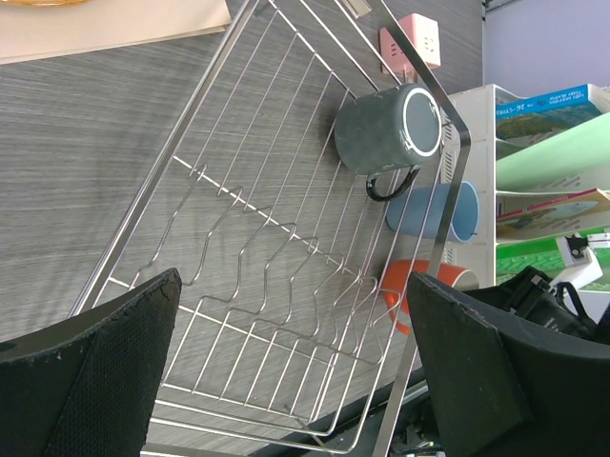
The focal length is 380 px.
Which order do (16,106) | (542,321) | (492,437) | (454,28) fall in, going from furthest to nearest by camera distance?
(454,28)
(542,321)
(16,106)
(492,437)

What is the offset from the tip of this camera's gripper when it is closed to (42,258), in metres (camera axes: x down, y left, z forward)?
(0.002, 0.188, 0.120)

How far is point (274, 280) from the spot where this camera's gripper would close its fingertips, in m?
0.261

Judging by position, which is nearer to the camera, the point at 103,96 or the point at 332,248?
the point at 103,96

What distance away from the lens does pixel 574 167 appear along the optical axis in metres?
0.618

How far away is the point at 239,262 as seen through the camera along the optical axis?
373 mm

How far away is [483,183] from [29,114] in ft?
1.843

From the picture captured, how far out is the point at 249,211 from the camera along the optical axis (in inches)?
15.04

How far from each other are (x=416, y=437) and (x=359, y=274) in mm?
282

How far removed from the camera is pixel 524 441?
0.249ft

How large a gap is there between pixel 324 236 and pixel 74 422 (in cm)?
38.4

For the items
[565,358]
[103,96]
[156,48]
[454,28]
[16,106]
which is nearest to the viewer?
[565,358]

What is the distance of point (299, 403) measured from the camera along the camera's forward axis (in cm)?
43.0

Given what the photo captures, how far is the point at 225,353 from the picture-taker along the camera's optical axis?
367mm

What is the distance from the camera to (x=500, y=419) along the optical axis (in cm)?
8.1

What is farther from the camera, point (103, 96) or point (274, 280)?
point (274, 280)

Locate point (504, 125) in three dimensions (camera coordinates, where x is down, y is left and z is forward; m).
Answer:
(-0.168, -0.316, 0.591)

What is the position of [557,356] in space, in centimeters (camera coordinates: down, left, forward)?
(2.2, -4.3, 6.3)

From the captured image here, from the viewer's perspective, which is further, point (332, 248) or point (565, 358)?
point (332, 248)

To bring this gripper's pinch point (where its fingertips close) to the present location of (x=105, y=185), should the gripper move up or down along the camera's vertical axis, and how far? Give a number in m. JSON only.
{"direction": "up", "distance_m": 0.054}

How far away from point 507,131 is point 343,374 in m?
0.479

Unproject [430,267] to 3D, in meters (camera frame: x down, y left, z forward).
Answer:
(0.042, -0.142, 0.428)

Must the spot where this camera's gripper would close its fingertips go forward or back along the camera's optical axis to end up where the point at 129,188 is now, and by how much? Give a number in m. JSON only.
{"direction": "forward", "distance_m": 0.157}

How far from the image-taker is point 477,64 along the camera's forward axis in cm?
71.2

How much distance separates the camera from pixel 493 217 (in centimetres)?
56.2

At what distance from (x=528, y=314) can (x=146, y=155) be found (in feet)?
1.352
